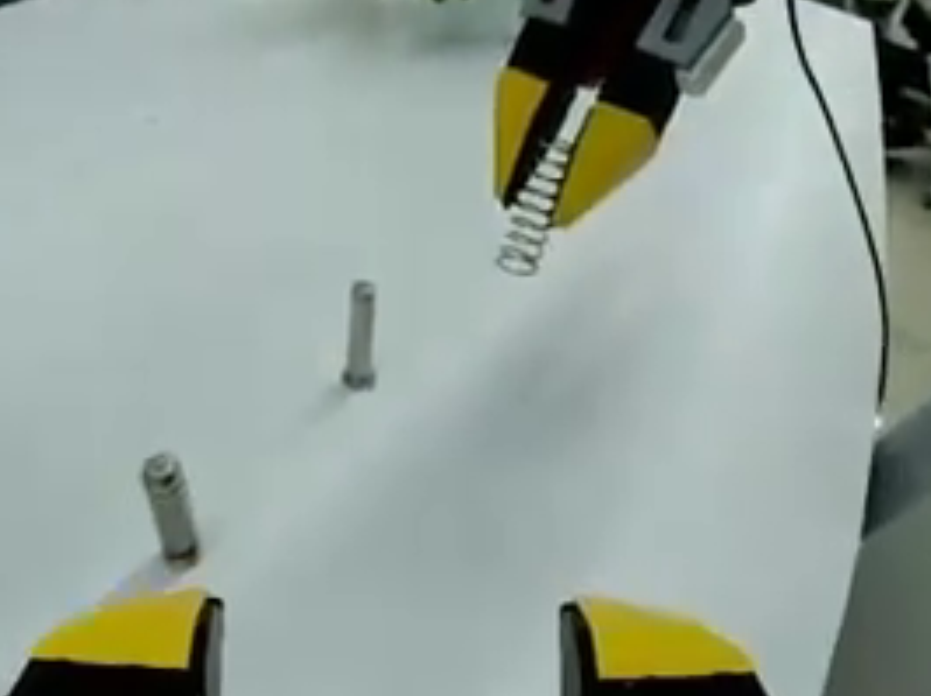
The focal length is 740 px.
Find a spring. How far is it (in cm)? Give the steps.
Pixel: (544, 190)
Edges: (515, 275), (553, 144)
Size in the image = sqrt((553 - 515)**2 + (275 - 144)**2) = 136 px
Actual size ~ 5.3 cm
Distance = focal length * actual size / size in the image = 740 * 5.3 / 136 = 28.8 cm
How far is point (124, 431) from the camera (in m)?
0.328
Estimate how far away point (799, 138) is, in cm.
73.1
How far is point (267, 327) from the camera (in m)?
0.401
